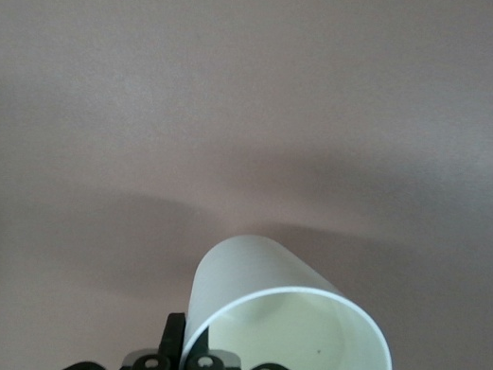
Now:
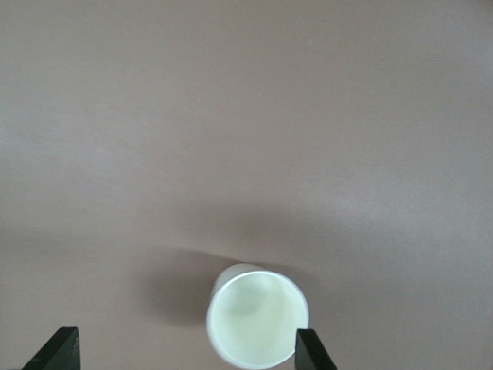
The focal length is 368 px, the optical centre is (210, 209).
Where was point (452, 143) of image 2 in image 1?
out of view
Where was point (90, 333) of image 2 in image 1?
[103, 275]
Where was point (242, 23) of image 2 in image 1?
out of view
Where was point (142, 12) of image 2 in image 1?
out of view
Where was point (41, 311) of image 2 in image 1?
[44, 244]
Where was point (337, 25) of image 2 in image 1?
out of view
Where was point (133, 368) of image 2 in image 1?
[156, 321]
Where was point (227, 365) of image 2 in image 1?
hidden
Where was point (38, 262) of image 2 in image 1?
[37, 183]
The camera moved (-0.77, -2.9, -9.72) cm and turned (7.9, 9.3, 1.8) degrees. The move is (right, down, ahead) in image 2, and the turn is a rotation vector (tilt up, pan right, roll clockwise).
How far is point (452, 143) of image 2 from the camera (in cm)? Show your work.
In image 1: out of view, so can't triangulate
Depth ≈ 36.9 cm
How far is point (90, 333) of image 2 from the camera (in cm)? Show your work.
In image 1: (103, 275)
Lens distortion: small
Without the rotation = (103, 275) rotated by (-7.9, -9.3, -1.8) degrees = (32, 340)
Disparity in x = 32 - 90 = -58 px
Pixels from centre = 32 - 210 = -178 px
Depth = (focal length * move right - pixels from centre * move ahead) / disparity = (368 * (-0.77) - (-178) * (-9.72)) / (-58) = (-283.36 - 1730.16) / (-58) = -2013.52 / (-58) = 34.7 cm
